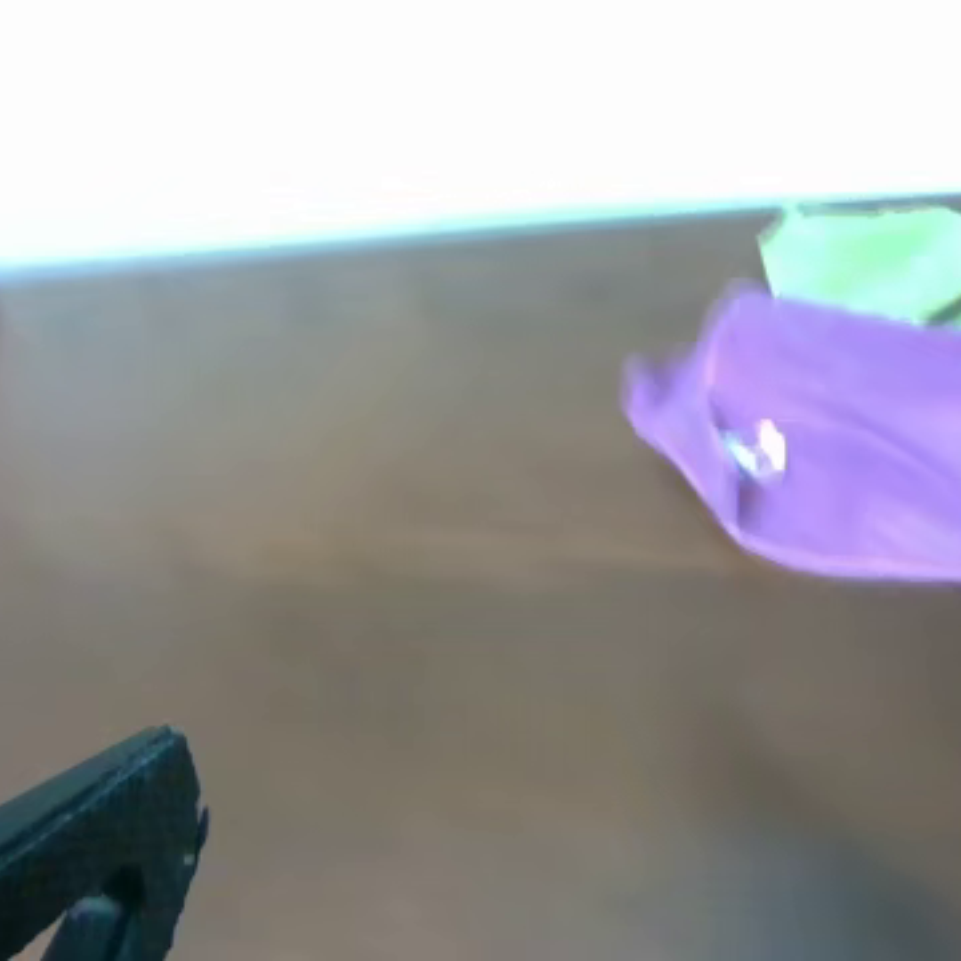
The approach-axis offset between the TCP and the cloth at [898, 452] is 26 centimetres.
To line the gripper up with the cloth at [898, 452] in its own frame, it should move 12 centimetres right and 7 centimetres down.
